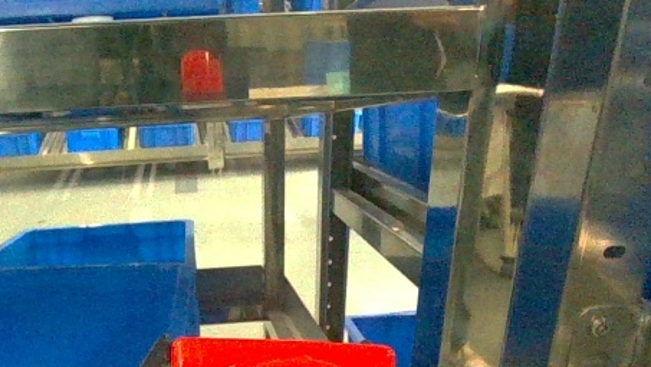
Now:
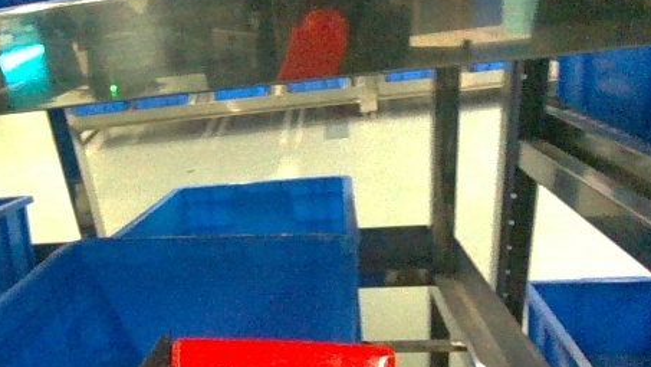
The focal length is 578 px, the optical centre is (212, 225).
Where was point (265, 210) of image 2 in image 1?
[113, 252]
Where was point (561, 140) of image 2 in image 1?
[365, 190]
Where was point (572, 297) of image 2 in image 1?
[382, 328]
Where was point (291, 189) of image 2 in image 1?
[138, 231]
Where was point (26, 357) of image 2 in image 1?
out of view
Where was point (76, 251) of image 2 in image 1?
out of view
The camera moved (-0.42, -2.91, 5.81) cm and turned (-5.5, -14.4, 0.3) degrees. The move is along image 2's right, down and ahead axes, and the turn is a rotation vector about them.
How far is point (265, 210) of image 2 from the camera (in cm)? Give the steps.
Same point in image 1: (113, 252)
Lens distortion: small
Without the rotation = (113, 252) rotated by (5.5, 14.4, -0.3) degrees = (259, 196)
Shift in y = 196 - 210 = -14 px
Pixels from centre = 196 - 225 = -29 px
Depth = (focal length * move down - pixels from centre * move ahead) / shift = (578 * (-2.91) - (-29) * 5.81) / (-14) = (-1681.98 - (-168.49)) / (-14) = -1513.49 / (-14) = 108.1 cm
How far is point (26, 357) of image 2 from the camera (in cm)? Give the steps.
Same point in image 1: out of view, so can't triangulate
Depth ≈ 56.1 cm
